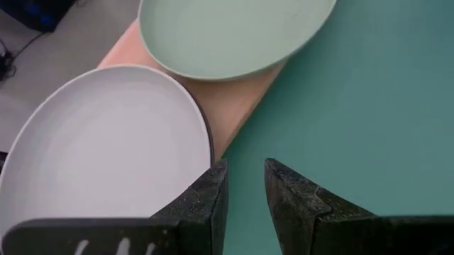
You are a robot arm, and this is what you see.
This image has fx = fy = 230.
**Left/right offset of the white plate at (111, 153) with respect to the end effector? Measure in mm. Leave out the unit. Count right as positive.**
-134

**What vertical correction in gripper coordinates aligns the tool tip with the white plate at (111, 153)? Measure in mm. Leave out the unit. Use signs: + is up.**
-49

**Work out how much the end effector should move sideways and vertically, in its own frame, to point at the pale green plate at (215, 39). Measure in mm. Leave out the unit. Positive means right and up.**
-26, 63

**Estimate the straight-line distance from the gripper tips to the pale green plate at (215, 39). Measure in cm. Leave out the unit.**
18.7

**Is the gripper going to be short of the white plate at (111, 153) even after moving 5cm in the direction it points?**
Yes.

